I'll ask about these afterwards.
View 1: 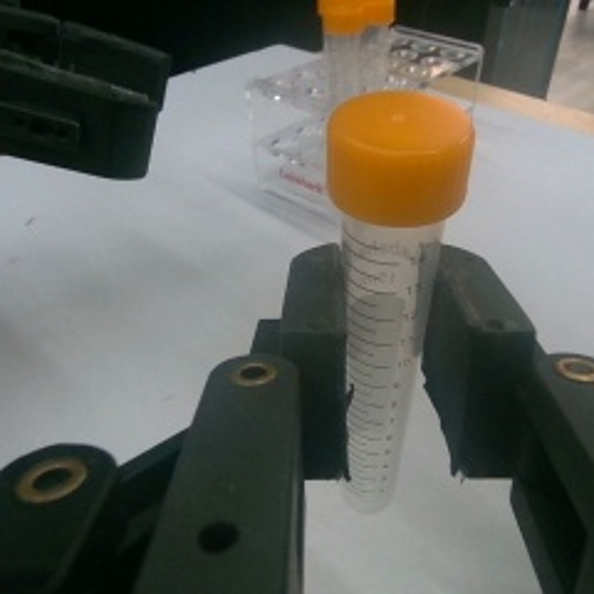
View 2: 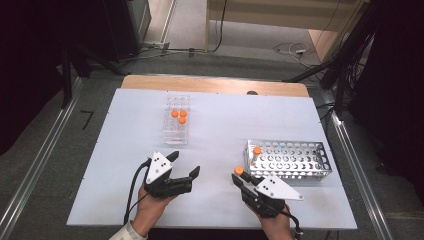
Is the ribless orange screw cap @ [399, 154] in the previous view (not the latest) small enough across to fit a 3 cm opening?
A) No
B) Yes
B) Yes
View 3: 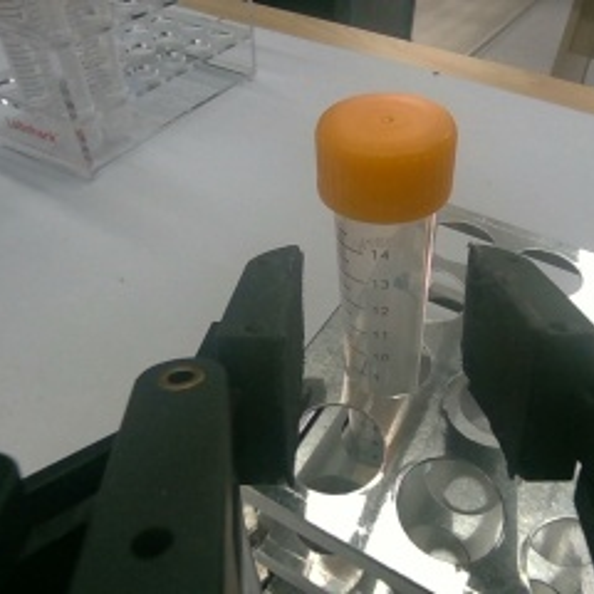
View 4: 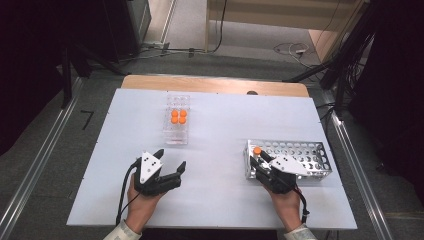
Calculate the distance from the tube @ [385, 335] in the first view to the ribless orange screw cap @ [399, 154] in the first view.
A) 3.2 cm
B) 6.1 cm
A) 3.2 cm
